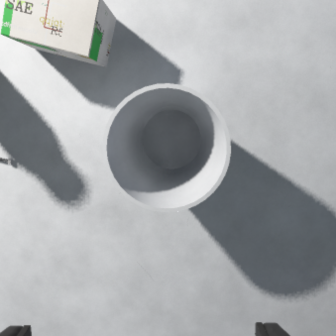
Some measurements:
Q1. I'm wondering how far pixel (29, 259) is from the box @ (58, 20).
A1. 24 centimeters

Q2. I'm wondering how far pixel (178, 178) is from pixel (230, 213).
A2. 8 centimeters

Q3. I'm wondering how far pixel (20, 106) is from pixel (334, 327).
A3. 40 centimeters

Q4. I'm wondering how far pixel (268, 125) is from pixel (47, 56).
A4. 22 centimeters

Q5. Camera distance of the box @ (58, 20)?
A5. 30 centimeters

